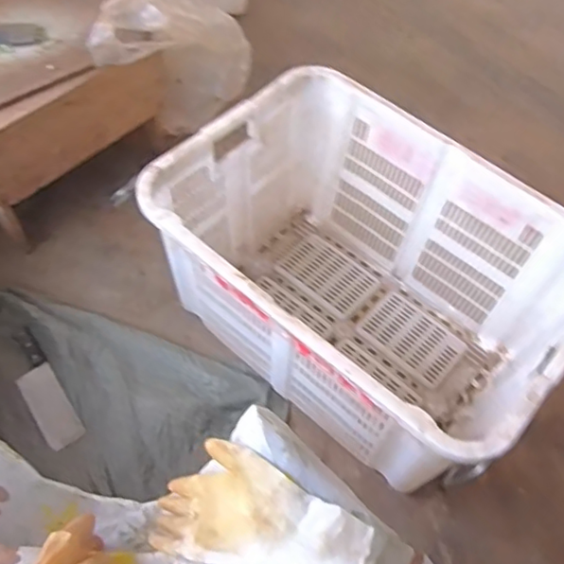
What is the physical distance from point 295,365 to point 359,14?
4.202 feet

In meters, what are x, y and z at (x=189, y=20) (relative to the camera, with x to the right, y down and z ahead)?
(-0.178, -0.503, 1.149)

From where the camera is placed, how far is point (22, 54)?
1.120m

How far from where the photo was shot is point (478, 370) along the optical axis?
116.7 cm

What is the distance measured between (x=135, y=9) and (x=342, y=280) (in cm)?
66.6

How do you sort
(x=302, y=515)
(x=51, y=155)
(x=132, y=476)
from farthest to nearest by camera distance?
(x=51, y=155), (x=132, y=476), (x=302, y=515)

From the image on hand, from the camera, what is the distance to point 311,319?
3.944ft

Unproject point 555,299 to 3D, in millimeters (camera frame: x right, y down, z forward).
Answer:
(479, 32, 1035)

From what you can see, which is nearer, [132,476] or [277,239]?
[132,476]

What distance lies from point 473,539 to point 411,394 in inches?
10.77

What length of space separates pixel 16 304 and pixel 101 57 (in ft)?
1.622

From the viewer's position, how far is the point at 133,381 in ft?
3.518

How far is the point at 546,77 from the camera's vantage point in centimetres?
175.4

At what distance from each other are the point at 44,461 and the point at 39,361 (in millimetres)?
189

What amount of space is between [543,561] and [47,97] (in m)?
1.193

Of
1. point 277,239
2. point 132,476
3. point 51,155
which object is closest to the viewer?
point 132,476

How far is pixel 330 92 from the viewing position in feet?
3.703

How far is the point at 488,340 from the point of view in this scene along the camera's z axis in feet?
3.901

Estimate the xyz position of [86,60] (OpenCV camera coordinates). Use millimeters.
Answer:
(-360, -408, 1093)

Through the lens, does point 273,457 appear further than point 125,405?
No

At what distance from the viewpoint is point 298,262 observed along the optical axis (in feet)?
4.175

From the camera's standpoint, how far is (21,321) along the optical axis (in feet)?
3.677

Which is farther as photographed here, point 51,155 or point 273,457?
point 51,155
